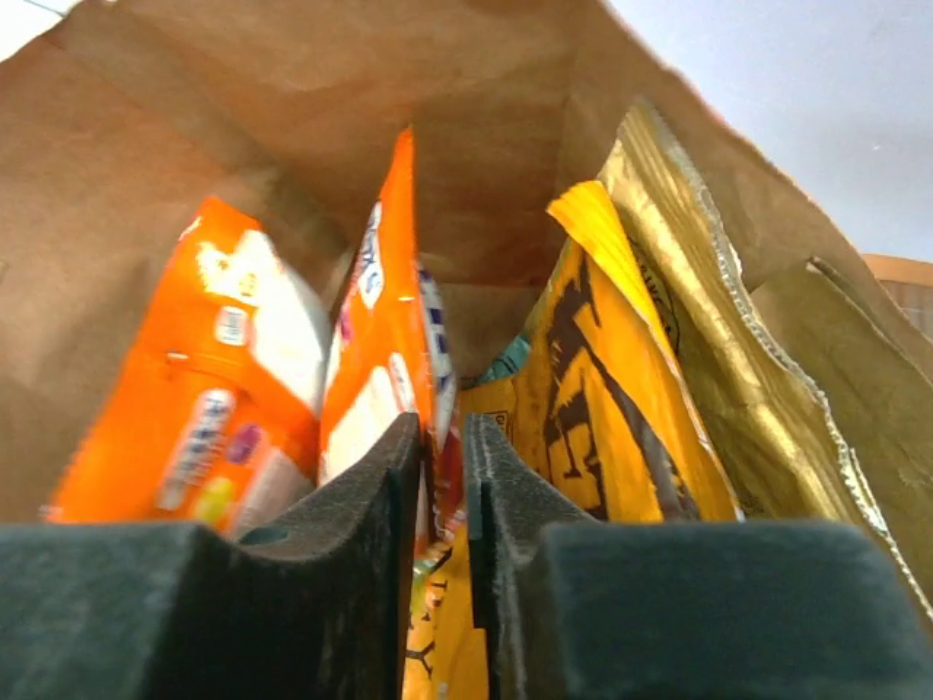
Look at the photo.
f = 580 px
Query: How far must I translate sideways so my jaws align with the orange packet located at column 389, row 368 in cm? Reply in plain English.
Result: The left/right gap between the gripper fingers and the orange packet located at column 389, row 368 measures 1.5 cm left.
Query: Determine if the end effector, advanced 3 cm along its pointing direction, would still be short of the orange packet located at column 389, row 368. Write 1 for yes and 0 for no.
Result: 0
